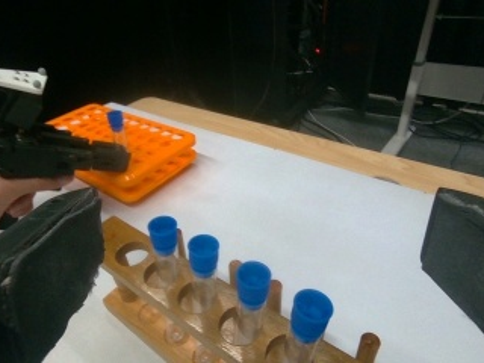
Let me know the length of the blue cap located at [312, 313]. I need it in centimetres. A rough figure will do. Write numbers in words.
two centimetres
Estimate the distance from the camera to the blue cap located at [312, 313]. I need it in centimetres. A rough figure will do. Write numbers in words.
fourteen centimetres
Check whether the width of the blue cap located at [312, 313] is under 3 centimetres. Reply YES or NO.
YES
